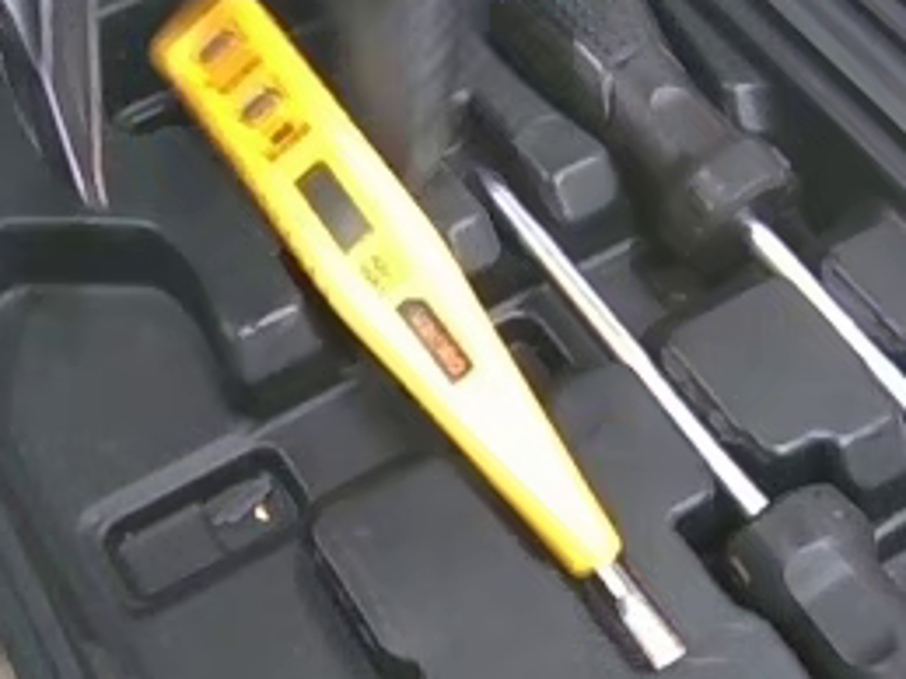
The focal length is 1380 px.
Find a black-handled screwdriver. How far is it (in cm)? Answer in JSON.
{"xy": [806, 551], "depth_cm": 17.1}
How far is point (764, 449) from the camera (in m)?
0.182
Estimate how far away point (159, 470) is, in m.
0.198
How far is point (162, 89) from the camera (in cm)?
22.6
